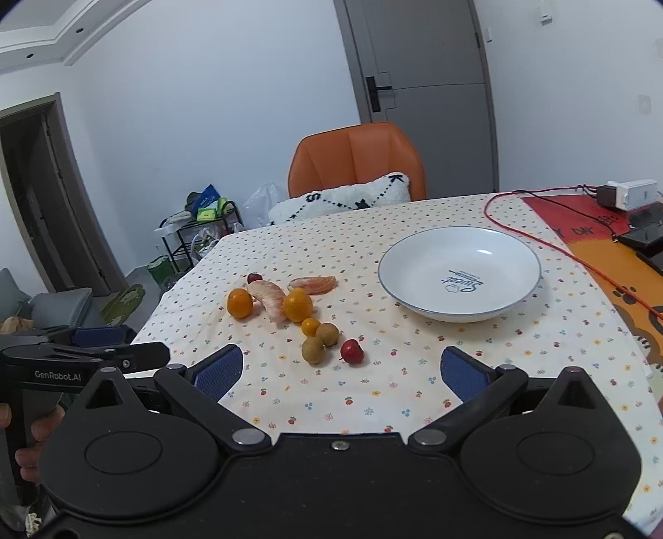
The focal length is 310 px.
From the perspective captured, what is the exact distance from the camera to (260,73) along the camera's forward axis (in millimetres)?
1692

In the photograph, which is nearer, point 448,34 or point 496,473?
point 496,473

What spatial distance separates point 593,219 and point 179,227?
2.41 m

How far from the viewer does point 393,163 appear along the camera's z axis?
3.433 ft

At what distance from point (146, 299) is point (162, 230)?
2.044 ft

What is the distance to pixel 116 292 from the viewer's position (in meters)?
2.48

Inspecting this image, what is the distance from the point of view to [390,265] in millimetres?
412

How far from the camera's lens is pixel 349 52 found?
5.214 feet

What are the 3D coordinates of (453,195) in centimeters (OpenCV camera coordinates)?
(79.6, -55.0, 203.4)

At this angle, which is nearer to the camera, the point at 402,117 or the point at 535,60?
the point at 535,60

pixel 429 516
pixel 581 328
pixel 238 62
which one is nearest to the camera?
pixel 429 516

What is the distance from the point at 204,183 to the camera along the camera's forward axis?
7.004 ft

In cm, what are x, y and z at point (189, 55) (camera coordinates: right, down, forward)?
(-107.2, -155.6, 160.1)

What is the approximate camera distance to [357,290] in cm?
43.6

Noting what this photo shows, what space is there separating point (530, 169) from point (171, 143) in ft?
7.98

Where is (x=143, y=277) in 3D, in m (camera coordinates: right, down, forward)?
(-1.926, 0.039, 2.583)

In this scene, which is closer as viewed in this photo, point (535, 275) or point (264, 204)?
point (535, 275)

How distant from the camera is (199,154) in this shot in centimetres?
201.3

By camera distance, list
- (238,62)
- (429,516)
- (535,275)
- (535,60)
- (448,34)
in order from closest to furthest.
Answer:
(429,516) → (535,275) → (535,60) → (448,34) → (238,62)

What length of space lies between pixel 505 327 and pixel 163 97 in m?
2.52

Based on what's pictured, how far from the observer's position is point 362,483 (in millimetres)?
45

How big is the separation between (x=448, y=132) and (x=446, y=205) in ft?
4.85

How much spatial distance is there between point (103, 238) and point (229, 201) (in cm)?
143.6
